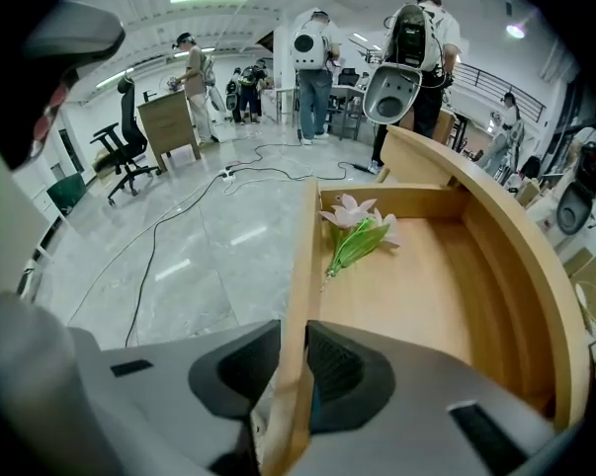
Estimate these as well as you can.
[INFO] sensor-to-spot at (x=256, y=152) distance (meters): 1.4
[INFO] which nearer the spot at (x=248, y=262) vs the spot at (x=265, y=117): spot at (x=248, y=262)
[INFO] depth separation the spot at (x=258, y=166) to the spot at (x=286, y=109) (meters): 1.6
[INFO] the spot at (x=264, y=119) distance to camera (meters): 3.0
[INFO] the spot at (x=256, y=152) to the spot at (x=255, y=173) dist (meters): 0.5
[INFO] the spot at (x=255, y=173) distance from lens (meters): 1.0
[INFO] estimated 3D distance, the spot at (x=265, y=117) to the spot at (x=248, y=262) (meters): 3.8
